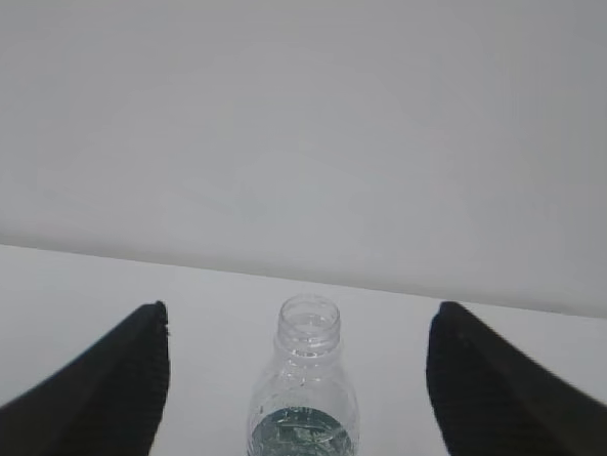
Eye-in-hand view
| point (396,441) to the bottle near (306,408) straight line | 15.4 centimeters. |
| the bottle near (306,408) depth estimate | 24.9 centimeters. |
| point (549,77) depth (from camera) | 40.7 centimeters. |
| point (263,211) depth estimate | 51.2 centimeters. |
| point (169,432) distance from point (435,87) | 34.3 centimeters. |
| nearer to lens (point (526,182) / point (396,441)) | Point (396,441). |
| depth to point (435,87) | 42.3 centimeters. |
